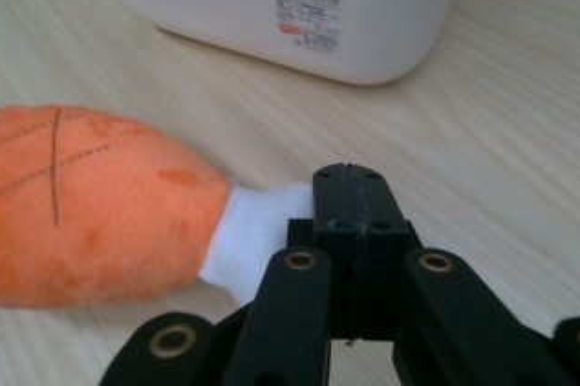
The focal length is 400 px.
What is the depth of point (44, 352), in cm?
14.7
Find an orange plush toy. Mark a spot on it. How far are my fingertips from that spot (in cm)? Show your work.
Where the fingertips would meet: pixel (336, 189), depth ≈ 11.2 cm
Orange plush toy: pixel (77, 214), depth ≈ 12.1 cm
Forward = object depth - fingertip depth = 12.1 - 11.2 = 0.9 cm
Right of the fingertips ≈ -7.8 cm
Down from the fingertips ≈ 0.8 cm
Total distance = √(forward² + right² + down²) = √(0.9² + (-7.8)² + 0.8²) = 7.9 cm
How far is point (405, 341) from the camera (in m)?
0.072
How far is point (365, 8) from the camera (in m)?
0.147
